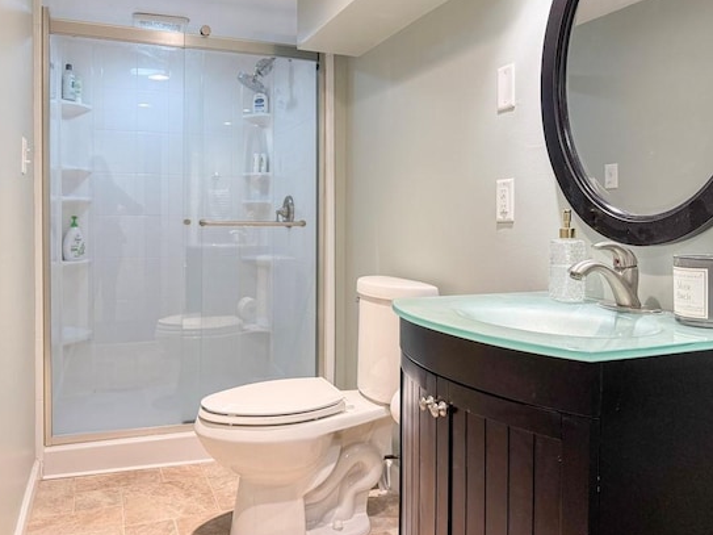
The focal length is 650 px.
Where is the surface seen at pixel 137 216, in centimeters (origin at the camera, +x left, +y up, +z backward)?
(106, 25, -317)

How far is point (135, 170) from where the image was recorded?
10.4 ft

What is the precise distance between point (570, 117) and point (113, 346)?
2.47 metres

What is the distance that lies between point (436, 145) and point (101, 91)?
1716 millimetres

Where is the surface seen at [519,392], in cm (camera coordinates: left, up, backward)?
(-27, -20, -106)

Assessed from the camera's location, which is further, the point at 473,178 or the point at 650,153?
the point at 473,178

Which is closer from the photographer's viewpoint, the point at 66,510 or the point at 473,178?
the point at 473,178

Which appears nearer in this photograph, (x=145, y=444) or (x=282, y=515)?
(x=282, y=515)

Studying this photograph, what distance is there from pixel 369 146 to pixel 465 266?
100cm

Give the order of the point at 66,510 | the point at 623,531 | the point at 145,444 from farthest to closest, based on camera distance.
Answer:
the point at 145,444 > the point at 66,510 > the point at 623,531

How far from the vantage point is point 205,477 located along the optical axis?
279 cm

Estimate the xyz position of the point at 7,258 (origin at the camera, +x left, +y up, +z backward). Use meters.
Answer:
(1.01, 0.03, -1.92)

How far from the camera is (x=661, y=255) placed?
4.48ft

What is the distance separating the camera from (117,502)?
8.32 feet

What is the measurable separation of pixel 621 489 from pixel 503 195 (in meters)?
1.09

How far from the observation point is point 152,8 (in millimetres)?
3255

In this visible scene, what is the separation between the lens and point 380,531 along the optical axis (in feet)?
7.49

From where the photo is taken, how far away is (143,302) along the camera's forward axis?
322 centimetres

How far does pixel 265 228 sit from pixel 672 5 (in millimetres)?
2256

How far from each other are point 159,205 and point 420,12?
1592 millimetres

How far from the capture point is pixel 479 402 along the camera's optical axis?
115 centimetres

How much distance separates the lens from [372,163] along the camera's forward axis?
114 inches

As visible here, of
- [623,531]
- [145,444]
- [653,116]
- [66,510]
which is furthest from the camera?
[145,444]
